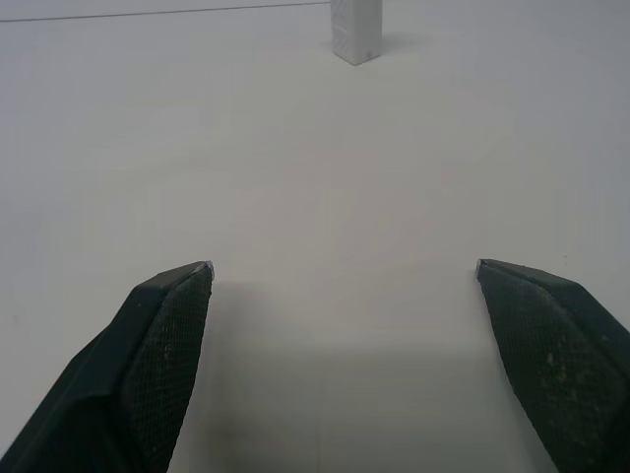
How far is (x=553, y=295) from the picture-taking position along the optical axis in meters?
0.070

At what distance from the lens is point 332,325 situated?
10.5 centimetres

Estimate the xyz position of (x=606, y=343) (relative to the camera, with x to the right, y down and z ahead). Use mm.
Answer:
(46, 17, 60)

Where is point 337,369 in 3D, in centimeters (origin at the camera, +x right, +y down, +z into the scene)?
(0.5, 3.3, 9.8)

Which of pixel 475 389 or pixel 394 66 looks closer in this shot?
pixel 475 389

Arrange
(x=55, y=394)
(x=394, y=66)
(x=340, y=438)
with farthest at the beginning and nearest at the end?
(x=394, y=66)
(x=340, y=438)
(x=55, y=394)

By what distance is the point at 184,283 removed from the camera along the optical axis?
8.1 cm

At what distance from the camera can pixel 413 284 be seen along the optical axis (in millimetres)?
111

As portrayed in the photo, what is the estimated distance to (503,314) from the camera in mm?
87

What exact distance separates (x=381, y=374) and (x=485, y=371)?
0.026 meters

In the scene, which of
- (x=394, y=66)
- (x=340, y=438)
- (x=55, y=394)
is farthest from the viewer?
(x=394, y=66)

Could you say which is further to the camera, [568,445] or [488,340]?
[488,340]

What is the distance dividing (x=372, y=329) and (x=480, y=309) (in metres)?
0.030

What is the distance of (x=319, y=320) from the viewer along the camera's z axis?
0.106 m

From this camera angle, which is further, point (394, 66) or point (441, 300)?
point (394, 66)

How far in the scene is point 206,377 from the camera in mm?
97

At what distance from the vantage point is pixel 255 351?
0.332 feet

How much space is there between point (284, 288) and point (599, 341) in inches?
2.95

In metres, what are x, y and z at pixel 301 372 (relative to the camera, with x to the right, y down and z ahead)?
(-0.004, 0.034, 0.098)

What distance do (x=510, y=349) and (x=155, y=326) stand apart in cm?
7.2

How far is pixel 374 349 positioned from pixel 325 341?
13 millimetres

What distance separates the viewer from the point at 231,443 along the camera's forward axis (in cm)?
8.7
